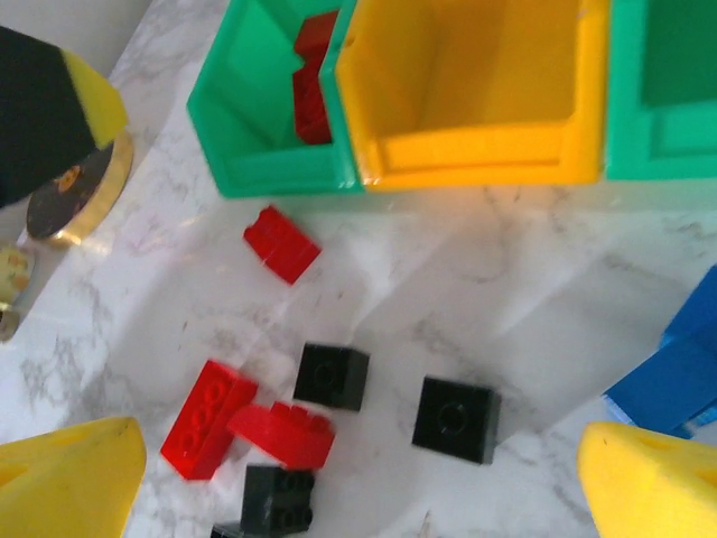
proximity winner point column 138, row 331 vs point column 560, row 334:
point column 560, row 334
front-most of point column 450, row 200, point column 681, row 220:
point column 681, row 220
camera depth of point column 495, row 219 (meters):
0.24
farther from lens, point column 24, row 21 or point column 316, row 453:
point column 24, row 21
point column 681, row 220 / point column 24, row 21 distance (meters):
0.73
